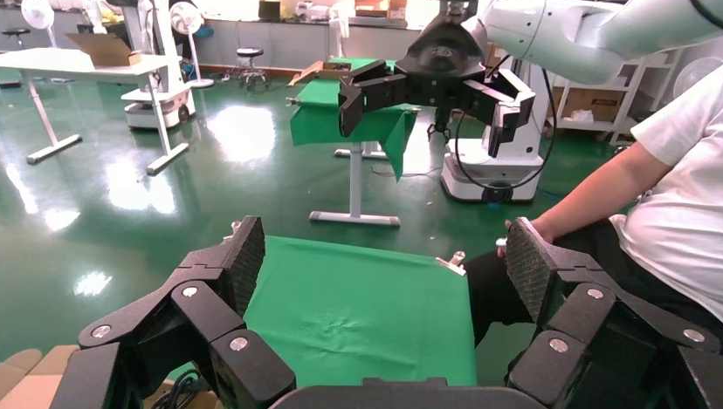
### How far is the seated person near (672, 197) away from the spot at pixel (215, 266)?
762 millimetres.

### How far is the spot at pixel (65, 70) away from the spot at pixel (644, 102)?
4649 millimetres.

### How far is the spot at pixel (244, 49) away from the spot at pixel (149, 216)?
3154 millimetres.

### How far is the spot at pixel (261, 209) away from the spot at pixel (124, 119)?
2131 millimetres.

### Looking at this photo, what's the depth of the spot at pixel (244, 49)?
4627 millimetres.

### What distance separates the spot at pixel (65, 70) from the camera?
2279 millimetres.

